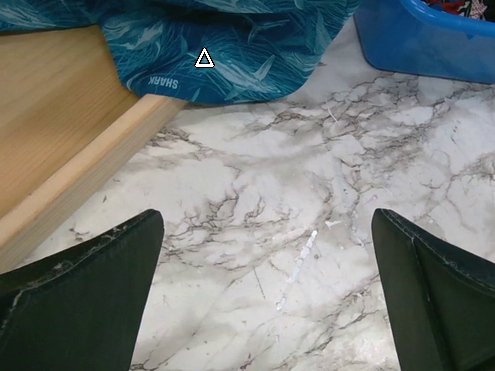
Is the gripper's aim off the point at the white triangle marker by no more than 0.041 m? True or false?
False
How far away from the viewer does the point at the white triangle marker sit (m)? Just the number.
0.344
